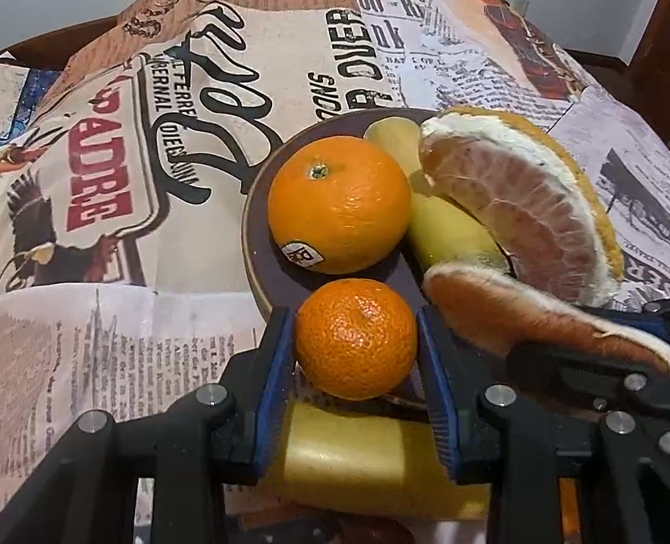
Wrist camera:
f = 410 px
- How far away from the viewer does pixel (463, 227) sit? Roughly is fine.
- Roughly 17 cm
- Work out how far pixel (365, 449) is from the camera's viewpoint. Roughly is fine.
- Roughly 12 cm
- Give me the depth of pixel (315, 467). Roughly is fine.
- Roughly 12 cm
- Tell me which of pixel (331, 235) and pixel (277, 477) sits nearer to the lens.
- Pixel (277, 477)
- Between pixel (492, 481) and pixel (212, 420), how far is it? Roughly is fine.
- Roughly 6 cm
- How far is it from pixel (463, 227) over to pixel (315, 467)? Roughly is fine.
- Roughly 12 cm
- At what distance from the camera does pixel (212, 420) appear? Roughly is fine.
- Roughly 8 cm
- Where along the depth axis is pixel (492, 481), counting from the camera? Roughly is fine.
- Roughly 7 cm
